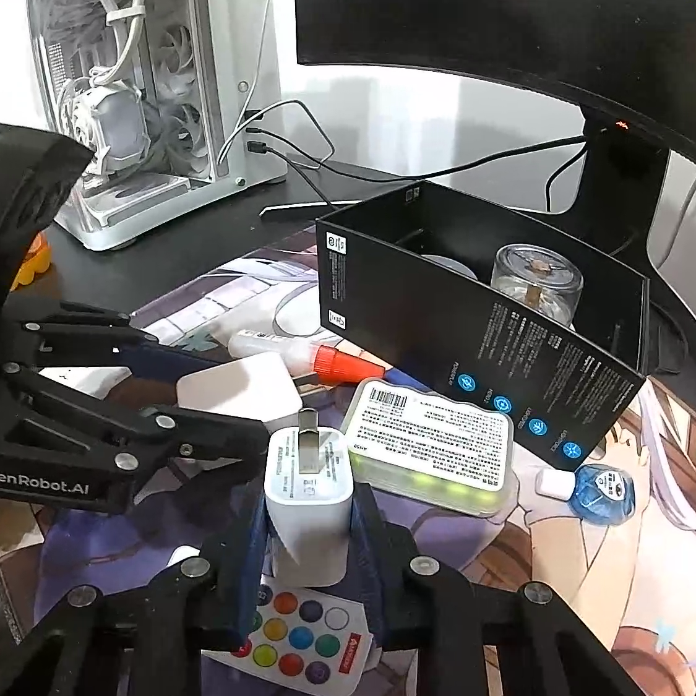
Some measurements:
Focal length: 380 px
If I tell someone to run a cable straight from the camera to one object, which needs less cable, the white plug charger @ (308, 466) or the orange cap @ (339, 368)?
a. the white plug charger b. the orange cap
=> a
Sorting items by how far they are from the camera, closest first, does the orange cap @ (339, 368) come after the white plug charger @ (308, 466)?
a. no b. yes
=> b
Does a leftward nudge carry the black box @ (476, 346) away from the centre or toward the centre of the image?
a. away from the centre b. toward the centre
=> b
